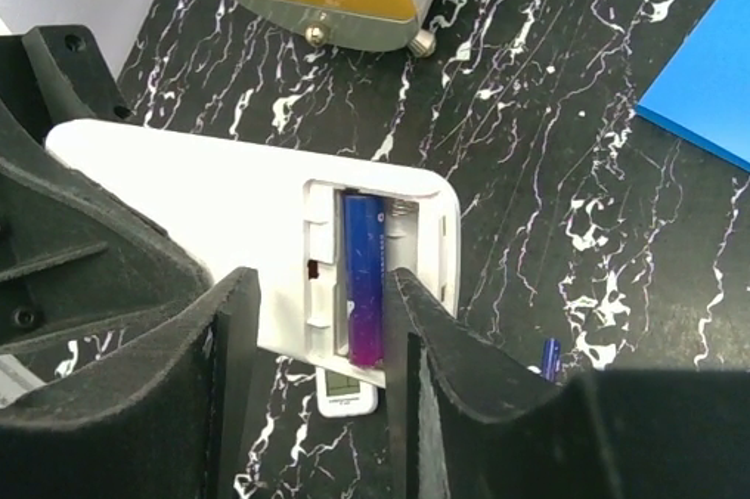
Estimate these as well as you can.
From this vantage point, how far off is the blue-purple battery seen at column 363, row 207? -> 14.8 cm.
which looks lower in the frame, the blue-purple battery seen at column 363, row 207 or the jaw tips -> The jaw tips.
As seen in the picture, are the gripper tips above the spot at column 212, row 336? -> Yes.
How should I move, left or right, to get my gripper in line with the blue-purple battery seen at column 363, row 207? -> Right.
